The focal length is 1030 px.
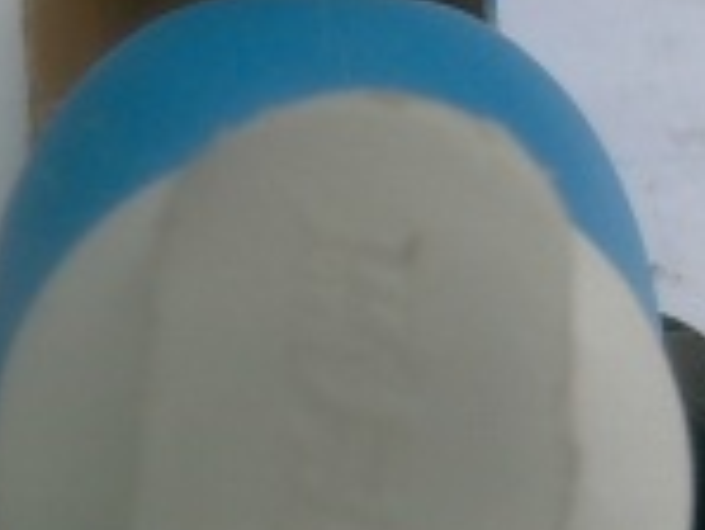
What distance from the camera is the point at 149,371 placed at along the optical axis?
0.066 metres

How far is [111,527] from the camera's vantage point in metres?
0.064

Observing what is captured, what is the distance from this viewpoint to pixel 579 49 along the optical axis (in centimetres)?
39.0

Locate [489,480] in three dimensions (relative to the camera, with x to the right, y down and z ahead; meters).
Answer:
(0.008, 0.014, 0.067)

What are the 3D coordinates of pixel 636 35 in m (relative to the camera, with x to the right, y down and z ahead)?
(0.098, -0.081, 0.391)

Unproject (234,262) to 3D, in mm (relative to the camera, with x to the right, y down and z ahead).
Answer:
(-8, 0, 67)

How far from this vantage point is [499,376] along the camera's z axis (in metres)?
0.068

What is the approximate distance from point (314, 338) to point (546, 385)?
0.015 metres

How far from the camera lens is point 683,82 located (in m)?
0.390

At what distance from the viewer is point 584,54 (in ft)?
1.278

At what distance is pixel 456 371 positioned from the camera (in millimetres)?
67

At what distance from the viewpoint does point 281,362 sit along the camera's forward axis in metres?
0.066

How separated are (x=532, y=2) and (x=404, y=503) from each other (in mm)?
348

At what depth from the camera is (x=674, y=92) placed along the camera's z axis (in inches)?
15.32
